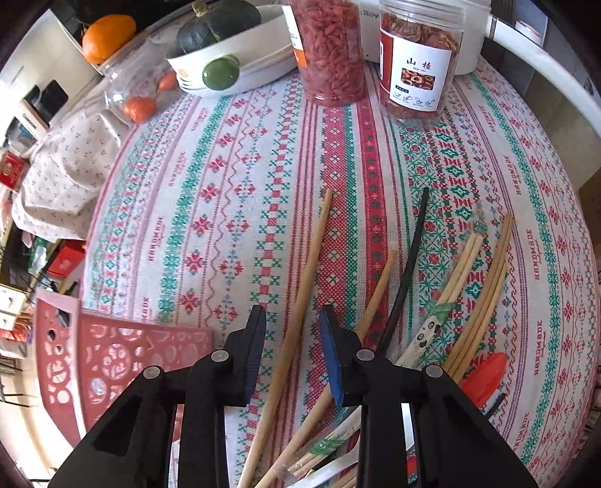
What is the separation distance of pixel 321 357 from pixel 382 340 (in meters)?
0.036

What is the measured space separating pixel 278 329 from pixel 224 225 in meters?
0.082

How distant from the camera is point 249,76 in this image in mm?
173

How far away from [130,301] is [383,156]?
0.781ft

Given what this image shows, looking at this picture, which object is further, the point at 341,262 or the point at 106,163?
the point at 106,163

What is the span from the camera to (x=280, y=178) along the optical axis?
6.40 inches

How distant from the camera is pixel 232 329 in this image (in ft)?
0.452

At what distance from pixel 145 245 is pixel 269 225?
0.118 m

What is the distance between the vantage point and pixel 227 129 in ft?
0.630

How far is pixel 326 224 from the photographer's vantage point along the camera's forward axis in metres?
0.145

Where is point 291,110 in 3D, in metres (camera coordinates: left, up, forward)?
(0.002, 0.132, 0.183)

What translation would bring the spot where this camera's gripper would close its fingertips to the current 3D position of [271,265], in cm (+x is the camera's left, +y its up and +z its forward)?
(1.5, 2.9, 1.5)

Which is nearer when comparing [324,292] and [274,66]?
[324,292]

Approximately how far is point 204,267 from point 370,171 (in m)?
0.135

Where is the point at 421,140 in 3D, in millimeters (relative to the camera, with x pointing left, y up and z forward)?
(-103, 91, 148)

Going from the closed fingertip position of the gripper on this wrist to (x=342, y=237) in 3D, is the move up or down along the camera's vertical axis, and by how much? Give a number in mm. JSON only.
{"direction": "up", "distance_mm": 47}

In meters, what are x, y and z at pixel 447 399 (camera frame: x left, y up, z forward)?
(-0.052, -0.049, 0.053)

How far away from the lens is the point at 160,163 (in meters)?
0.202

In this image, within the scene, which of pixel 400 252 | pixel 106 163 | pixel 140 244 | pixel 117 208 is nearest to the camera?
pixel 400 252

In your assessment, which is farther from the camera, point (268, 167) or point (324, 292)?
point (268, 167)

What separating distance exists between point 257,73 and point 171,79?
18.4 cm

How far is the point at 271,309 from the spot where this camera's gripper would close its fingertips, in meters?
0.017

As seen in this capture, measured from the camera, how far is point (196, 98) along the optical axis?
22.8 cm

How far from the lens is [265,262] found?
14.6 cm

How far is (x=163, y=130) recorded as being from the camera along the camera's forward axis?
22.2cm

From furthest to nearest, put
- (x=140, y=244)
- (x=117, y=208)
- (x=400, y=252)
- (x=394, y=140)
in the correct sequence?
(x=117, y=208) → (x=140, y=244) → (x=394, y=140) → (x=400, y=252)

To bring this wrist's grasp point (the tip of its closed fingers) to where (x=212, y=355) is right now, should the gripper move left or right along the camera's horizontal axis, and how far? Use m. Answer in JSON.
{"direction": "left", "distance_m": 0.031}
